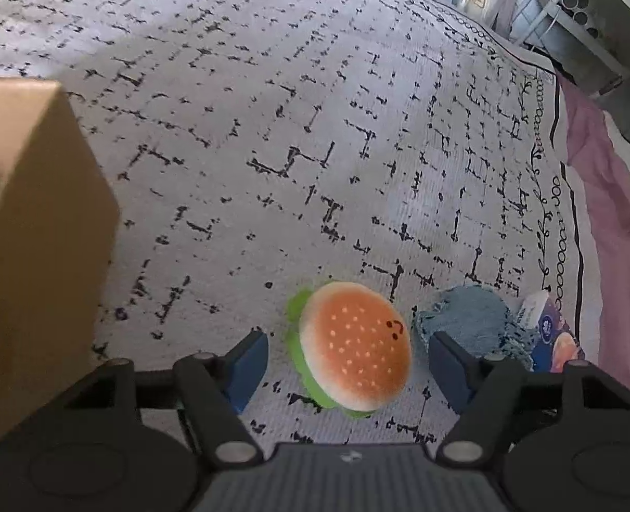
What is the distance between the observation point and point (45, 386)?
0.328 ft

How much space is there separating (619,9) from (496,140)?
813 mm

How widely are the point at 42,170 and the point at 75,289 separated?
4.9 cm

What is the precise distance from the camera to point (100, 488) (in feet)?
0.155

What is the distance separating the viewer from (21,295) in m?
0.086

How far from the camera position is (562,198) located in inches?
12.59

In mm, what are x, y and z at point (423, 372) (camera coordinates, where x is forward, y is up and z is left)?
(195, -62, -57)

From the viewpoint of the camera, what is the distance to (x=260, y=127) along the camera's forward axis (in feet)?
0.749

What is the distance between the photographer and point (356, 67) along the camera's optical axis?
28.5 centimetres

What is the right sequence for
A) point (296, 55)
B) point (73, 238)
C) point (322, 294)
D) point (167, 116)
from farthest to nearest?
point (296, 55)
point (167, 116)
point (322, 294)
point (73, 238)

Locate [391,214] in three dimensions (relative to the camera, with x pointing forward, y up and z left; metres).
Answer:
(0.230, 0.025, -0.046)

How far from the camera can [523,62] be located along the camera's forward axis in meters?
0.436

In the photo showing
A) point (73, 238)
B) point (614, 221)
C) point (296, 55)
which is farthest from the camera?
point (614, 221)

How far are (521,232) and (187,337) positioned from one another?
246 mm

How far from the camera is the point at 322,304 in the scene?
0.162 m

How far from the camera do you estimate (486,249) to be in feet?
0.815

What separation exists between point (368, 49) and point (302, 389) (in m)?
0.284

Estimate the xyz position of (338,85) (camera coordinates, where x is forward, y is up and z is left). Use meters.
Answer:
(0.266, 0.125, -0.016)

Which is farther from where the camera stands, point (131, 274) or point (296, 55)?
point (296, 55)

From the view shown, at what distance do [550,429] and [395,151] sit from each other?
0.223m

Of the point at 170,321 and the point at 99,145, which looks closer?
the point at 170,321

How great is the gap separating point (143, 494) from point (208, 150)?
0.192m

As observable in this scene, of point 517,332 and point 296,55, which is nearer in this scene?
point 517,332
